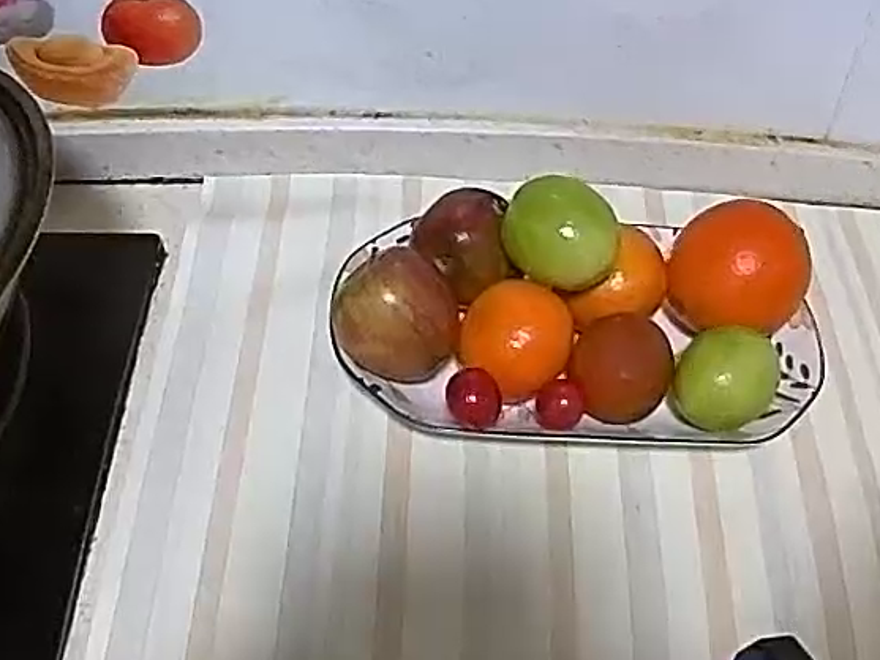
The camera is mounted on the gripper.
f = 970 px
Question: In a Ken Burns effect going from the green fruit at column 555, row 226 to the big orange at column 740, row 262, does the view drift left or right?
Answer: right

Question: Would a robot be mistaken if it reported that the big orange at column 740, row 262 appears left of the small orange at column 520, row 333 in the camera image?
Answer: yes

Question: After a quarter turn clockwise of the image, which of the small orange at column 520, row 333 or the green fruit at column 555, row 226 lies closer to the right edge?
Answer: the green fruit

